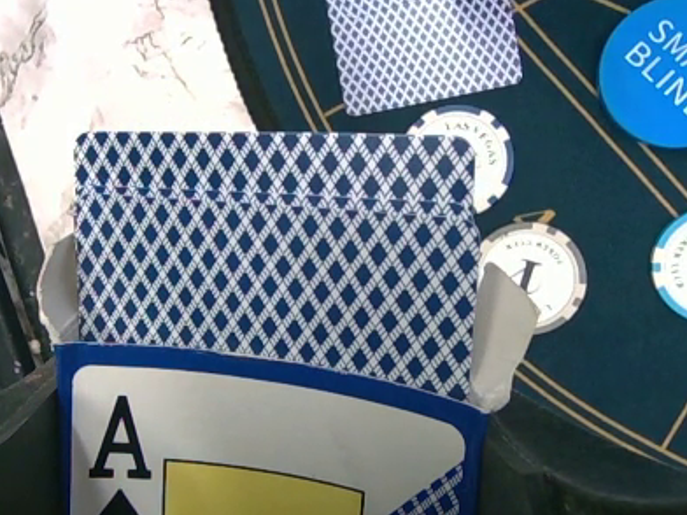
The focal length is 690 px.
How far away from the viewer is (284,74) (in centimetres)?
25.4

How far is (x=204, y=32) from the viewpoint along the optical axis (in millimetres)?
261

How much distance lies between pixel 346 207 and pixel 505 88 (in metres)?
0.166

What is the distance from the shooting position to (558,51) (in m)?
0.243

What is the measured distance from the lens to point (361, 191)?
0.098 metres

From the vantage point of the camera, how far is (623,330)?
0.808ft

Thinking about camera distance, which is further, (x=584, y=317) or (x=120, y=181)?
(x=584, y=317)

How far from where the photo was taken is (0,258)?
284 mm

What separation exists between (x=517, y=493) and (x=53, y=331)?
6.9 cm

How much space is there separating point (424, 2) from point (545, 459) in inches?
7.99

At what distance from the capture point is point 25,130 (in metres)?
0.274

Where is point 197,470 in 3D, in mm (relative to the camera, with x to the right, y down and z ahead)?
(-22, 32, 103)

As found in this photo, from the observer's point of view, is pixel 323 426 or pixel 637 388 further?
pixel 637 388

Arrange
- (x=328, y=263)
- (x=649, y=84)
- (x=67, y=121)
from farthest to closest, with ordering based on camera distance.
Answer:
(x=67, y=121)
(x=649, y=84)
(x=328, y=263)

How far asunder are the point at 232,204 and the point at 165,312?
19 mm

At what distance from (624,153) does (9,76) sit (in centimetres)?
24.0

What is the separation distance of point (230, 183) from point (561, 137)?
0.174 metres

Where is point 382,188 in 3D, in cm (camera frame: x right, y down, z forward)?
(0.5, -1.0, 9.7)

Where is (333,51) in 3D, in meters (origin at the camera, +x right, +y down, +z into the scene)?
(-0.004, -0.076, 0.252)

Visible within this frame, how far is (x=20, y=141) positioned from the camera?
275mm

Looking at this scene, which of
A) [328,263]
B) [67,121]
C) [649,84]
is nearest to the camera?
[328,263]

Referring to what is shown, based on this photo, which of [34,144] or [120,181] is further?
[34,144]

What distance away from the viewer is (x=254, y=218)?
100 mm
